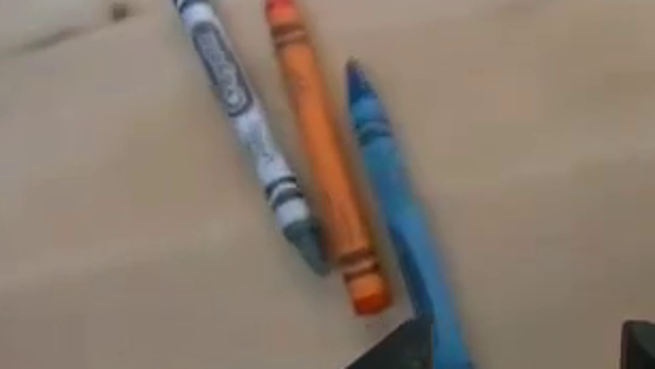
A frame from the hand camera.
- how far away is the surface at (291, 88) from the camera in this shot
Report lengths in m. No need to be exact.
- Around 0.18 meters.
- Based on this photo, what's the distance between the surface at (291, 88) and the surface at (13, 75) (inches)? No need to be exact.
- ~3 inches
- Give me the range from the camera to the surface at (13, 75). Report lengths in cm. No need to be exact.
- Its depth is about 22 centimeters.
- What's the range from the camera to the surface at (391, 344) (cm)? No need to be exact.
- The depth is 9 centimeters.
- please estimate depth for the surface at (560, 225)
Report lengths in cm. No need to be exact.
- I'd estimate 14 centimeters.
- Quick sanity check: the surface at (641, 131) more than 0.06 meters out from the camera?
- yes
